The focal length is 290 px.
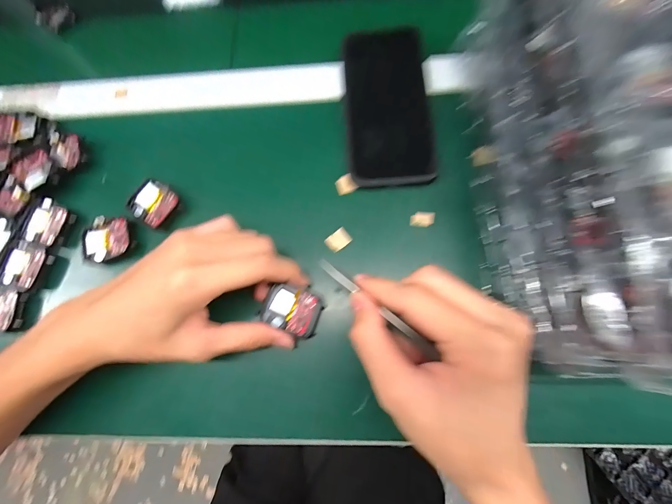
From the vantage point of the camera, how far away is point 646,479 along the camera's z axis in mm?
710

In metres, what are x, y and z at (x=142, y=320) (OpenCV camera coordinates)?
(-0.123, 0.044, 0.185)

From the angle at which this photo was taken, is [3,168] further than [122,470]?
No

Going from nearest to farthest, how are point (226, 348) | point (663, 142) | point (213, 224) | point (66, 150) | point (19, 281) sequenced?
point (663, 142), point (226, 348), point (213, 224), point (19, 281), point (66, 150)

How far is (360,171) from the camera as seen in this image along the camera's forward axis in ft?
0.844

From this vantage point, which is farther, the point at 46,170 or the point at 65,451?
the point at 65,451

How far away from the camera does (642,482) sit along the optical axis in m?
0.707

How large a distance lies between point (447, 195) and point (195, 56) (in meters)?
0.690

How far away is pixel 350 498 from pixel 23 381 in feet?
0.923

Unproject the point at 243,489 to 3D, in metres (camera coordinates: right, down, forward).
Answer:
(-0.109, 0.278, 0.342)

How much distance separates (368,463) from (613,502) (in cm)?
86.6

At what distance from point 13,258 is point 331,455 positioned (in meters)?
0.352

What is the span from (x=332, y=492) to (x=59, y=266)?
332 millimetres

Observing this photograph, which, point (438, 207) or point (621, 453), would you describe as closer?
point (438, 207)

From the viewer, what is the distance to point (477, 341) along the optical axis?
141mm

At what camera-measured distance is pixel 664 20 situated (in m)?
0.143

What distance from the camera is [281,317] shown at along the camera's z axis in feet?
0.743

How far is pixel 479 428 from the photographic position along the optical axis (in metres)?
0.150

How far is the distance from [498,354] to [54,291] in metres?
0.348

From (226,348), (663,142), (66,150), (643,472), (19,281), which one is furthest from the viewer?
(643,472)

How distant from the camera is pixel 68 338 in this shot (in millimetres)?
190

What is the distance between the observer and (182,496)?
2.819 ft

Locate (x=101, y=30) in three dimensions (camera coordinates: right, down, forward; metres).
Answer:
(-0.428, -0.404, 0.532)
